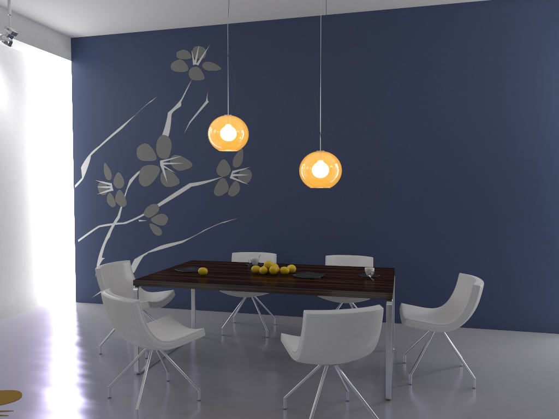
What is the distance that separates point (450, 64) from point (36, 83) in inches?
198

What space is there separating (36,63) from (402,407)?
229 inches

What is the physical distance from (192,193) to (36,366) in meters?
2.62

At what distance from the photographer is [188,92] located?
597cm

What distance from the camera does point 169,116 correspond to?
6.05 metres

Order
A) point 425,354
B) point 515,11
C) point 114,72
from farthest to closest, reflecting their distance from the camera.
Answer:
point 114,72
point 515,11
point 425,354

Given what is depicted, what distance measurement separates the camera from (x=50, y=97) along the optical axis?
6.41 m

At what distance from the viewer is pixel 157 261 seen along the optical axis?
6.17m

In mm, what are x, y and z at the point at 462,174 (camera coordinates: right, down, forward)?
(1973, -380, 5229)

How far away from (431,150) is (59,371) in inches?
166

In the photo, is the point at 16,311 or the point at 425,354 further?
the point at 16,311

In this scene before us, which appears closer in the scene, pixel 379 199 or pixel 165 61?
pixel 379 199

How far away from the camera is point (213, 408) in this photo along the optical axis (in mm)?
3351

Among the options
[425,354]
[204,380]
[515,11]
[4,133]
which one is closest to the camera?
[204,380]

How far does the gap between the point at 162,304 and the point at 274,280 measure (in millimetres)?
1277

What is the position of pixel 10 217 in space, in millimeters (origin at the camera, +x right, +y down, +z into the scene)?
(-3213, 94, 5774)

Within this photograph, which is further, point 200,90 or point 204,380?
point 200,90

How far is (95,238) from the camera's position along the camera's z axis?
6.38 meters

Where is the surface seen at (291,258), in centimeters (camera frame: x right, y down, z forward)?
(14, 58, 574)

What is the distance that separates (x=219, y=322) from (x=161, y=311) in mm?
927

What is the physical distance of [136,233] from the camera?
6227mm

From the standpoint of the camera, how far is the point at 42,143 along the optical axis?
6.28 meters

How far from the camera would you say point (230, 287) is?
146 inches
